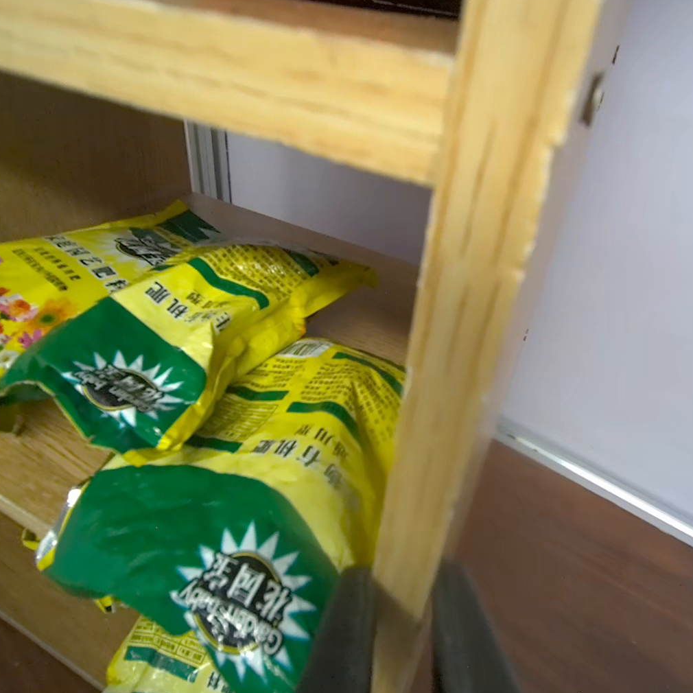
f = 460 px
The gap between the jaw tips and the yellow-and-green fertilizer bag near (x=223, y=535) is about 5.4 cm.
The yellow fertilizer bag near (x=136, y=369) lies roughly 11.4 cm from the fingertips.
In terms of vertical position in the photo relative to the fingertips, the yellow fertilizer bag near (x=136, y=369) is further up.
